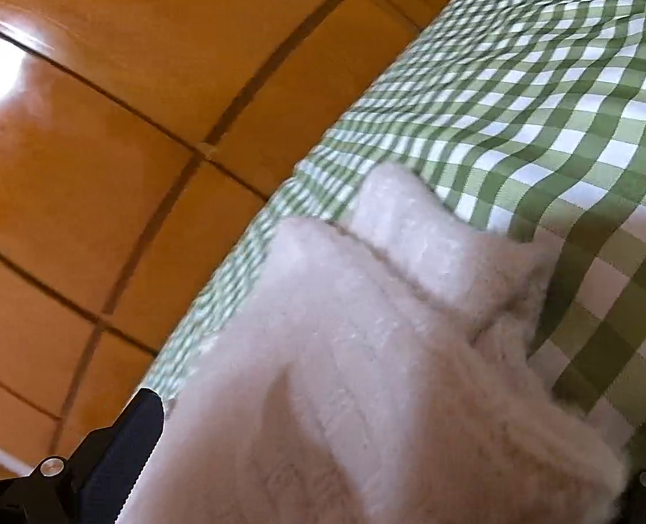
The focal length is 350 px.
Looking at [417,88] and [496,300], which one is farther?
[417,88]

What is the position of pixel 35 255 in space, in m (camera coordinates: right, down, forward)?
(-0.535, -0.027, 0.503)

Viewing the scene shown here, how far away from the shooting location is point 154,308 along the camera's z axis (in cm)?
60.3

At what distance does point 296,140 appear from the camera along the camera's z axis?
53.6cm

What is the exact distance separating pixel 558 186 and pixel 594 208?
22mm

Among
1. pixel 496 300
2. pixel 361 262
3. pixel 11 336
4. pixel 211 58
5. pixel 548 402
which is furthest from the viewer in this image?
pixel 11 336

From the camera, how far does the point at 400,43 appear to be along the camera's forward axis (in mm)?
498

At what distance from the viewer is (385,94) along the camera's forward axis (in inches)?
14.83

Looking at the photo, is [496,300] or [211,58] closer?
[496,300]

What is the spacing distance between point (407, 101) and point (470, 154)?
17.6 cm

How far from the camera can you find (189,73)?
457 mm

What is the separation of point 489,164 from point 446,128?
68mm

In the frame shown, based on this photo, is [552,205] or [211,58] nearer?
[552,205]

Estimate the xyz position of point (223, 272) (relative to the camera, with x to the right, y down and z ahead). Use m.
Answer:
(-0.134, 0.013, 0.467)

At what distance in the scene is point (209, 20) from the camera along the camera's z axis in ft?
1.402

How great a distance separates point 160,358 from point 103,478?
1.795 ft

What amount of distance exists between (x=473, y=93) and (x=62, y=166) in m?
0.592

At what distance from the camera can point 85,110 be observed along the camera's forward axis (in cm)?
43.5

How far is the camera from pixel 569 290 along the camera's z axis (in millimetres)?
93

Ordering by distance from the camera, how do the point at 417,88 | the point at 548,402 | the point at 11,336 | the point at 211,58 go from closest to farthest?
the point at 548,402 < the point at 417,88 < the point at 211,58 < the point at 11,336

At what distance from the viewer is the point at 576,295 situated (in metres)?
0.090

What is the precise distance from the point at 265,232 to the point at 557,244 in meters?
0.345

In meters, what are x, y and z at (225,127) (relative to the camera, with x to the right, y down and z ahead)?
(-0.147, -0.211, 0.506)
